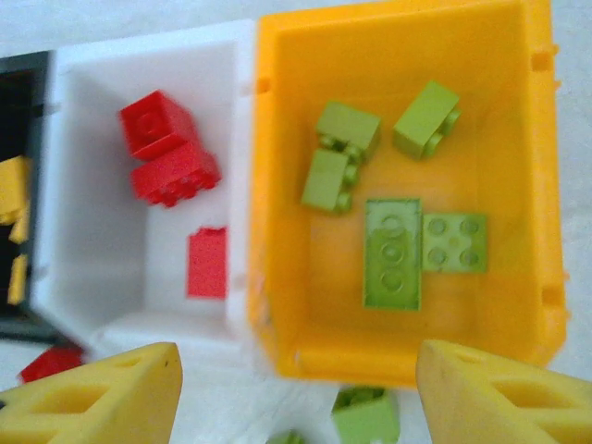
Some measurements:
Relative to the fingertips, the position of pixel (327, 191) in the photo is higher.
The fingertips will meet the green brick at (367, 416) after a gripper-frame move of 3.8 centimetres to the right, 10.1 centimetres down and 5.6 centimetres forward.
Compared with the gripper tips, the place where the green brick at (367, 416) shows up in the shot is lower.
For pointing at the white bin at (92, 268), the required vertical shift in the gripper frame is down.
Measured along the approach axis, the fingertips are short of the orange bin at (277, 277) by 7.3 centimetres.
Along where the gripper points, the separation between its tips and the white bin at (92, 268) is 11.3 centimetres.
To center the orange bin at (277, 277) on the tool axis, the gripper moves 0.8 centimetres to the left and 2.5 centimetres down.
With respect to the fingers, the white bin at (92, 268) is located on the left.
